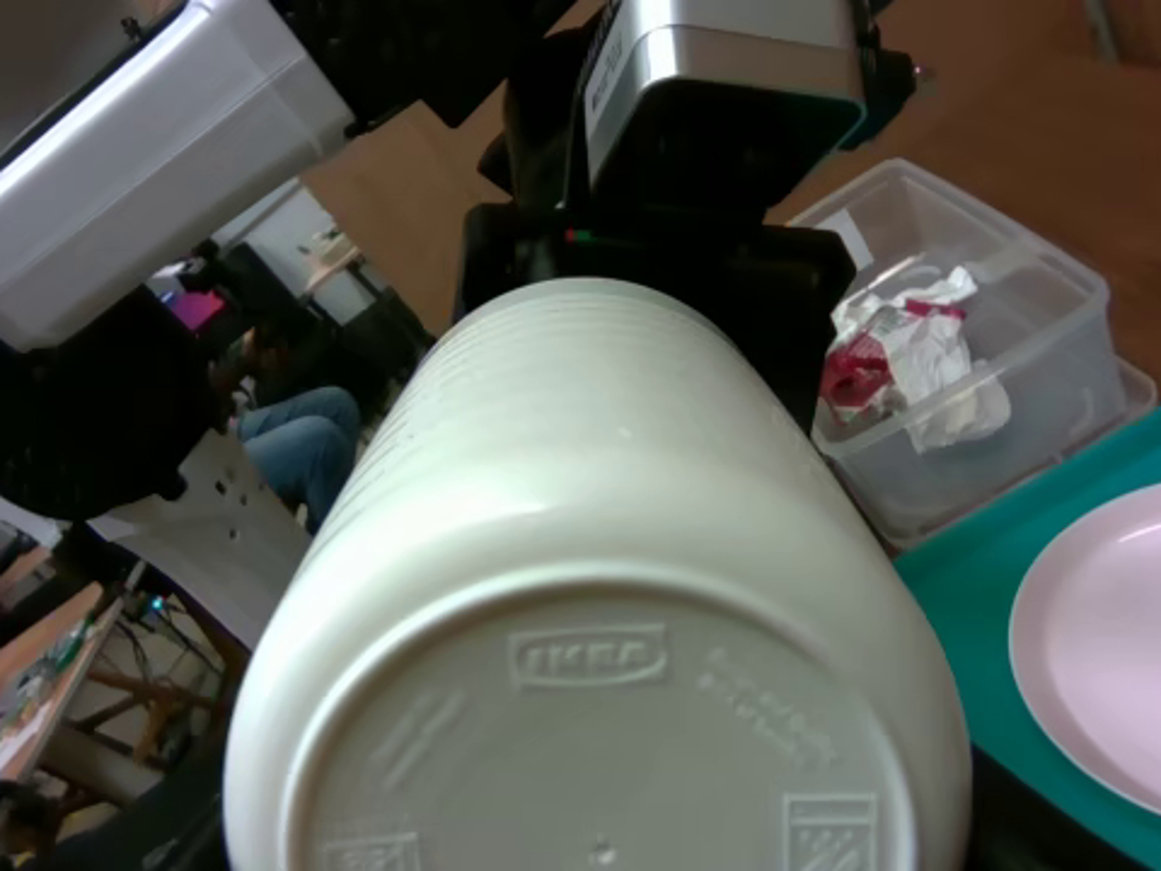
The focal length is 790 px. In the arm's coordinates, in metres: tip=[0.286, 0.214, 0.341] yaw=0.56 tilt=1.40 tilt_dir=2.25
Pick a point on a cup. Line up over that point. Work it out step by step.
Cup: pixel (598, 615)
Where the gripper would land: (588, 720)
Error right in the picture: about 0.017 m
Error up in the picture: about -0.008 m (measured parallel to the ground, though from here the point appears above the landing spot)
Picture right, in the arm's axes = (cos(yaw), sin(yaw)) = (cos(0.56), sin(0.56)) = (0.847, 0.531)
Picture up, in the arm's axes = (-sin(yaw), cos(yaw)) = (-0.531, 0.847)
Move = error right * picture right + error up * picture up = 0.017 * (0.847, 0.531) + (-0.008) * (-0.531, 0.847) = (0.019, 0.002) m
Target = tip + move = (0.286, 0.214) + (0.019, 0.002) = (0.305, 0.216) m
Distance to move = sqrt(0.019^2 + 0.002^2) = 0.019 m
Lined up before moving (within 0.02 m)? 0.019 < 0.02, so yes
